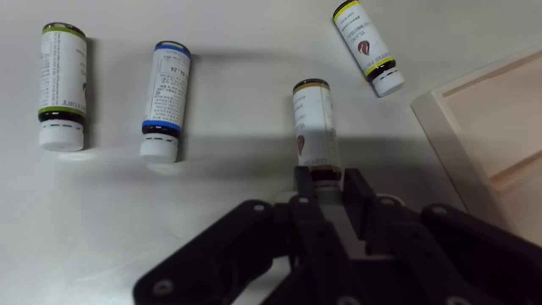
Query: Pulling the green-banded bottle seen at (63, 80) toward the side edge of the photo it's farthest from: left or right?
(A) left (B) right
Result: B
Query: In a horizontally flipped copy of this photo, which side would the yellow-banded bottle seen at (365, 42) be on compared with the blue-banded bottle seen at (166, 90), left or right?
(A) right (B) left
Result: B
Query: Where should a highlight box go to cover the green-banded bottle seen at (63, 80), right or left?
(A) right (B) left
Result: B
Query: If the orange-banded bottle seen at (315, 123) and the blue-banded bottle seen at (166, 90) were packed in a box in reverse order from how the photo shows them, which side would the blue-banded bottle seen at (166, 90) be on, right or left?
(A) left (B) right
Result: B
